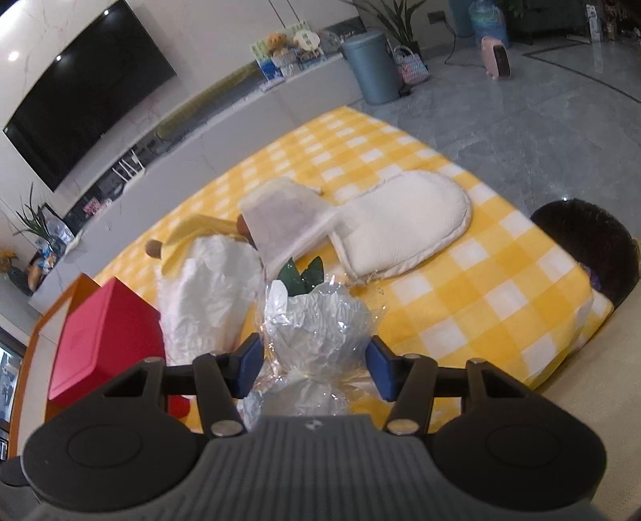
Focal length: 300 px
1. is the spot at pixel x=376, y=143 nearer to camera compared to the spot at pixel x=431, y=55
Yes.
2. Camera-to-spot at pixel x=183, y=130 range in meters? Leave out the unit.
1.57
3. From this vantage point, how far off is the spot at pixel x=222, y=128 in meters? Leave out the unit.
1.44
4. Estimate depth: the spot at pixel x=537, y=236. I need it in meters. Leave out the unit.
0.21
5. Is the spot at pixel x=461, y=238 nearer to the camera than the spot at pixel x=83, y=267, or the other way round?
spot at pixel x=461, y=238
